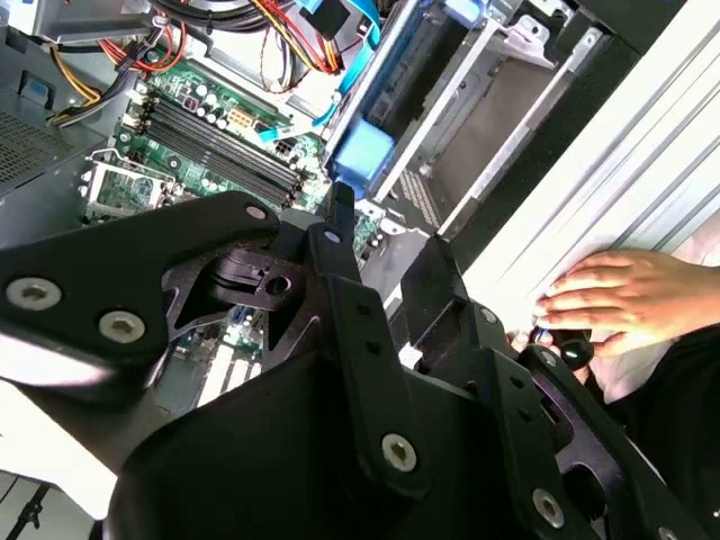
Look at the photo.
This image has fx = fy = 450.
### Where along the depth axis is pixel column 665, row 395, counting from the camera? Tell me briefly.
Close to 56.1 centimetres.

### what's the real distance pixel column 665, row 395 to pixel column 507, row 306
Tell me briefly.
My estimate is 26.6 centimetres.

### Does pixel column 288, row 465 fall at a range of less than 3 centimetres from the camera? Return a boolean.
False

